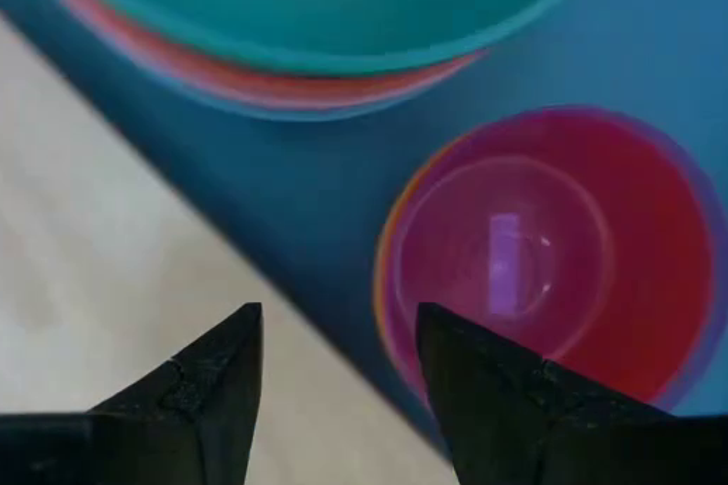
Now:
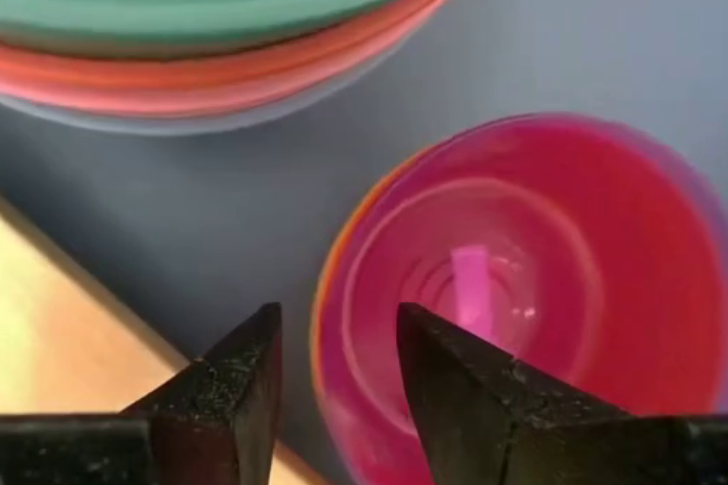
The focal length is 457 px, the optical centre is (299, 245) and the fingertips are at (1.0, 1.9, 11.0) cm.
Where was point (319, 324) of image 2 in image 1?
[382, 274]
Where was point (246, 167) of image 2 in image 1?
[326, 143]
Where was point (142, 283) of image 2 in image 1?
[240, 231]
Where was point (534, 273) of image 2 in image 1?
[557, 239]
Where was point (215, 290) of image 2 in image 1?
[297, 240]
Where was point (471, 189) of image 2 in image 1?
[508, 165]
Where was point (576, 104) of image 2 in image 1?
[603, 99]
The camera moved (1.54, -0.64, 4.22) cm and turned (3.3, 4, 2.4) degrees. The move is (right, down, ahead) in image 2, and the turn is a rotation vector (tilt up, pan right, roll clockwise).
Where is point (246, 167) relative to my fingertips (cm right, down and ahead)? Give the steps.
Match in image 1: (326, 143)
Lens distortion: small
Corrected for the turn = (326, 143) rotated by (-3.3, -4, -2.4) degrees = (290, 170)
Parallax in x = 290 - 246 = 44 px
Pixels from centre = 290 - 299 = -9 px
Depth = (focal length · move right - pixels from centre · move ahead) / parallax = (457 · 1.54 - (-9) · 4.22) / 44 = (703.78 - (-37.98)) / 44 = 741.76 / 44 = 16.9 cm
Right of the camera = (x - centre x) · depth / focal length = (246 - 299) · 16.9 / 457 = -2.0 cm
Down from the camera = (y - centre y) · depth / focal length = (167 - 245) · 16.9 / 457 = -2.9 cm
Offset = (right, down, depth) - fingertips = (-2.0, -2.9, 16.9) - (1.0, 1.9, 11.0) = (-3.0, -4.8, 5.9) cm
Between the fingers? no
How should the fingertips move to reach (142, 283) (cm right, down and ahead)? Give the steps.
Match in image 1: (240, 231)
Lens distortion: small
Corrected for the turn = (240, 231) rotated by (-3.3, -4, -2.4) degrees = (207, 261)
Parallax in x = 207 - 142 = 65 px
Pixels from centre = 207 - 299 = -92 px
Depth = (focal length · move right - pixels from centre · move ahead) / parallax = (457 · 1.54 - (-92) · 4.22) / 65 = (703.78 - (-388.24)) / 65 = 1092.02 / 65 = 16.8 cm
Right of the camera = (x - centre x) · depth / focal length = (142 - 299) · 16.8 / 457 = -5.8 cm
Down from the camera = (y - centre y) · depth / focal length = (283 - 245) · 16.8 / 457 = 1.4 cm
Offset = (right, down, depth) - fingertips = (-5.8, 1.4, 16.8) - (1.0, 1.9, 11.0) = (-6.8, -0.5, 5.8) cm
Between the fingers? no
